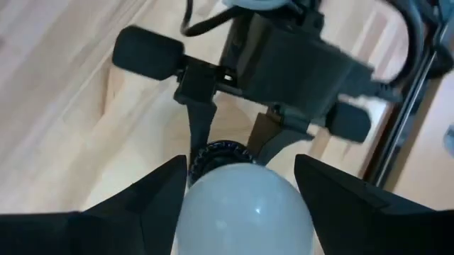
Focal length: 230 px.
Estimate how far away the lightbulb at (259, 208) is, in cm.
8.9
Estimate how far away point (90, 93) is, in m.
0.36
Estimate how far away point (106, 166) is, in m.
0.36
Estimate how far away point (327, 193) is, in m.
0.08
